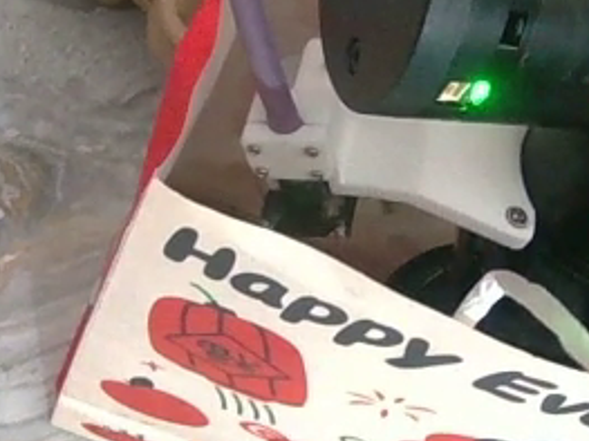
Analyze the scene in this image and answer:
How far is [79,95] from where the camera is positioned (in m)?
0.46

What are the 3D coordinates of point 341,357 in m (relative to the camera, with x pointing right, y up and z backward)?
(0.012, -0.032, -0.214)

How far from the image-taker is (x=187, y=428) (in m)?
0.33

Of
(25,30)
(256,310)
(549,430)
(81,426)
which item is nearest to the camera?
(256,310)

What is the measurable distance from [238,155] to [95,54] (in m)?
0.27

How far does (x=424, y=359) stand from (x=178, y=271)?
5.9cm

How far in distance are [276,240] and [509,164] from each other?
78 millimetres

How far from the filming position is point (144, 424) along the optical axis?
1.120ft

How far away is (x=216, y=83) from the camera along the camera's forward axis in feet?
0.71

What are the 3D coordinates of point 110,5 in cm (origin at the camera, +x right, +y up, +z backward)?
(-10.0, 11.8, -48.7)

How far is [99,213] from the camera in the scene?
44.1cm

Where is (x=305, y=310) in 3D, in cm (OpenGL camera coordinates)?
(0.3, -1.9, -19.3)

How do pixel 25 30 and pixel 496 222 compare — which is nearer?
pixel 496 222

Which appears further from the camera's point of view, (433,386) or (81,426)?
(81,426)

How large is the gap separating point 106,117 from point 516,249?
0.29 meters

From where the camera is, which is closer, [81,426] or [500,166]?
[500,166]

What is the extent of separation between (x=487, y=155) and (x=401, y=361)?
5.6 cm

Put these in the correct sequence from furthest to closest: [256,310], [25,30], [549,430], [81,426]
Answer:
[25,30], [81,426], [549,430], [256,310]

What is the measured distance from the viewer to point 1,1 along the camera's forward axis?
0.47 metres

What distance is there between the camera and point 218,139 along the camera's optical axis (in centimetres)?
22.5

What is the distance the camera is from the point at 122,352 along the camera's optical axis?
0.27 meters

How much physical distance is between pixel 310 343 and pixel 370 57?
0.281ft

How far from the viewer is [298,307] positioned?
0.633ft
